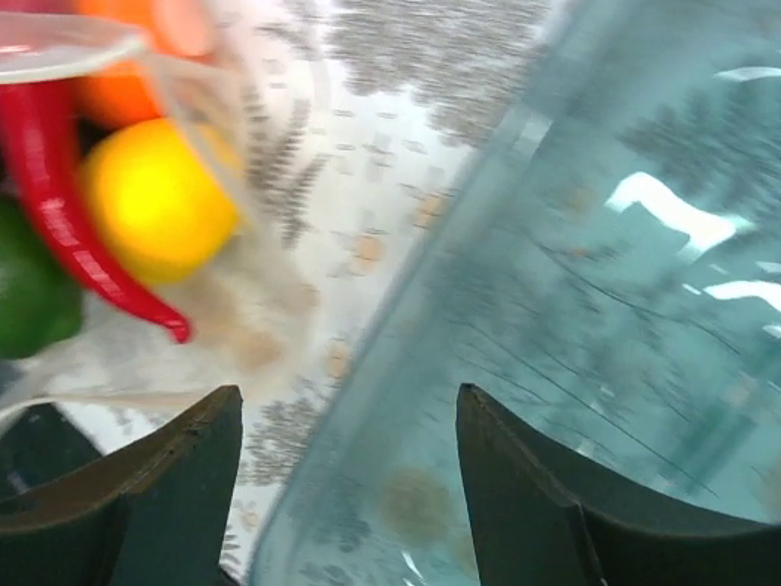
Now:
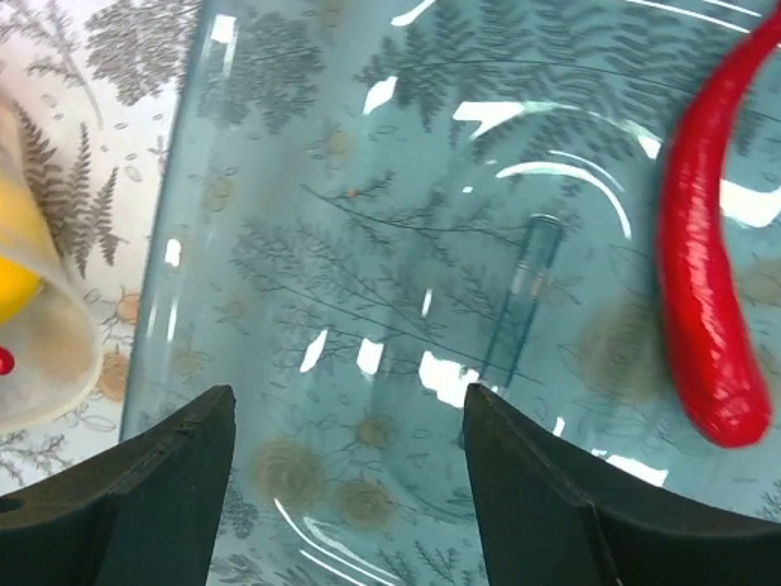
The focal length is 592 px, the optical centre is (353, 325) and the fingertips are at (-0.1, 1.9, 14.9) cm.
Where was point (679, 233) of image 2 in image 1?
out of view
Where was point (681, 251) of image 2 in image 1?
out of view
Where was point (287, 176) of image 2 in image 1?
[509, 214]
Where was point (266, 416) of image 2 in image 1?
[409, 444]
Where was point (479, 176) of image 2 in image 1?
[722, 274]
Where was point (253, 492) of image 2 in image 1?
[371, 511]
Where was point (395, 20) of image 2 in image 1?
[683, 89]
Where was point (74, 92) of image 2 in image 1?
[300, 65]
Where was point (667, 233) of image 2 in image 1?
out of view
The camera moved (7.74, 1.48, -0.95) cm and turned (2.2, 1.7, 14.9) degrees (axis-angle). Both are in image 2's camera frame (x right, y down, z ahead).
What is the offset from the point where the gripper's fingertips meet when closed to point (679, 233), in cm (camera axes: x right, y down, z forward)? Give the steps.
In image 1: out of view, so can't triangulate
Estimated depth ≈ 20.8 cm
Right of the camera ≈ 11.6 cm
Down from the camera ≈ -3.3 cm
Offset = (right, down, depth) − fingertips = (11.6, -3.3, 20.8) − (-0.1, 1.9, 14.9) = (11.7, -5.2, 5.9) cm
If I closed now, would that point be between the fingertips? no
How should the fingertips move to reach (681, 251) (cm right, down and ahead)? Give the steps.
In image 1: out of view, so can't triangulate
Estimated depth ≈ 20.8 cm
Right of the camera = (x − centre x) × depth ÷ focal length = (681 − 353) × 20.8 ÷ 592 = 11.5 cm
Down from the camera = (y − centre y) × depth ÷ focal length = (251 − 325) × 20.8 ÷ 592 = -2.6 cm
Offset = (right, down, depth) − fingertips = (11.5, -2.6, 20.8) − (-0.1, 1.9, 14.9) = (11.6, -4.5, 5.9) cm
If I closed now, would that point be between the fingertips? no
